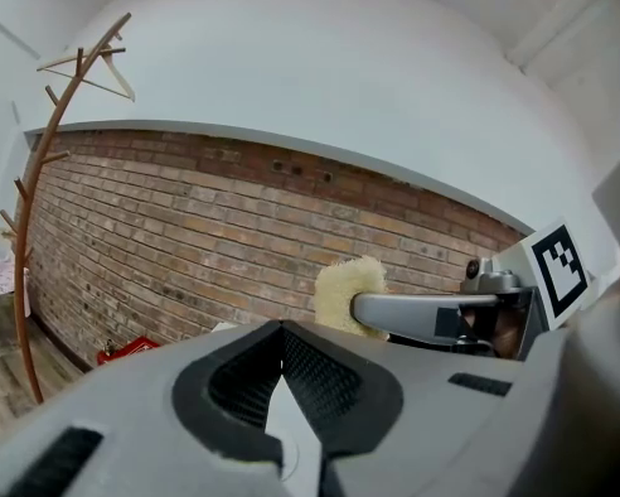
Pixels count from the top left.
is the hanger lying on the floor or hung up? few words hung up
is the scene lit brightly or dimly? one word brightly
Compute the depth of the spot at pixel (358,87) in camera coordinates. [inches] 20.9
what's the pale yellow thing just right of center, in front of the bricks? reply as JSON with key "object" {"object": "sponge"}
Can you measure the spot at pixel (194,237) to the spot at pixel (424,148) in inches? 34.9
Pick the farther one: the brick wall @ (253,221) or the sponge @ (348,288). brick wall
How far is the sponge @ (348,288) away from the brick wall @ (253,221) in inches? 22.4
